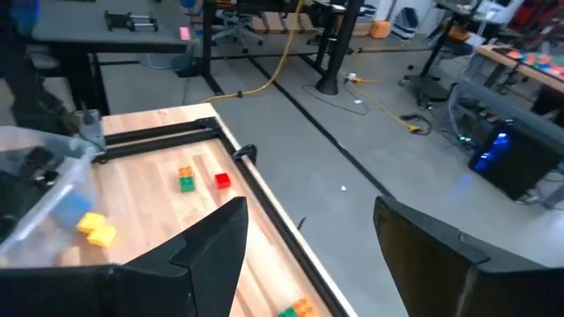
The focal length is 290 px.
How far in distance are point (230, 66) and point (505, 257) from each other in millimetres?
3222

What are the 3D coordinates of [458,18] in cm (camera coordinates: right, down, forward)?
(172.3, -141.3, 284.8)

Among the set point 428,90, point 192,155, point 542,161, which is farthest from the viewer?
point 428,90

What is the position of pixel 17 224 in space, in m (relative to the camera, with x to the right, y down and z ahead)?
(-0.384, 0.095, 0.403)

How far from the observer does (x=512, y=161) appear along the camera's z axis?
2271mm

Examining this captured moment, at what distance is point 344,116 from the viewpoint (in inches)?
108.87

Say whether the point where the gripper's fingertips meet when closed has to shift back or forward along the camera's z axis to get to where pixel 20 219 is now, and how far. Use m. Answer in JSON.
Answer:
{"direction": "forward", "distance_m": 0.302}

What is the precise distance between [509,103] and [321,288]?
8.775 feet

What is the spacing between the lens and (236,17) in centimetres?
337.3

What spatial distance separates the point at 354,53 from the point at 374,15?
1.18m

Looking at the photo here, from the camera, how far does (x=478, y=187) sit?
234.1 cm

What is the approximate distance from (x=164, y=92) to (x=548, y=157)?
3030 millimetres

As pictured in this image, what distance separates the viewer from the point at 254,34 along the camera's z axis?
3519 mm

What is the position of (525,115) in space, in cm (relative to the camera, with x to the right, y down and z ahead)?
(191.8, -34.4, 227.8)

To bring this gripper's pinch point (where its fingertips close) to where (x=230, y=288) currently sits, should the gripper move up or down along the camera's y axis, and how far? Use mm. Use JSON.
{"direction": "down", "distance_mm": 20}

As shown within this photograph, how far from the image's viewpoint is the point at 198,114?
2.916 ft

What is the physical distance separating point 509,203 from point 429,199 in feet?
2.38

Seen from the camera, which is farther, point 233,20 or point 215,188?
point 233,20

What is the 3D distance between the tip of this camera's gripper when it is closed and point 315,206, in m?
1.78

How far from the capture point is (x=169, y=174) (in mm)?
695

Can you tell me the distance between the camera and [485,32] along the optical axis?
2652 millimetres

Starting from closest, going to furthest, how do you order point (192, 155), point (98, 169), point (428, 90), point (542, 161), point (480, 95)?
point (98, 169) < point (192, 155) < point (542, 161) < point (480, 95) < point (428, 90)

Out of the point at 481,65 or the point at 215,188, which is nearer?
the point at 215,188

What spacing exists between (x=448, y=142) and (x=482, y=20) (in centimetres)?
112.6

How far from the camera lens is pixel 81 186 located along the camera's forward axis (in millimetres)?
520

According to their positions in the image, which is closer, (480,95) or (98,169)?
(98,169)

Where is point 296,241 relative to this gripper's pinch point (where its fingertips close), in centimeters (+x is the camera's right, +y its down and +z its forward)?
(0.9, 16.0, 50.3)
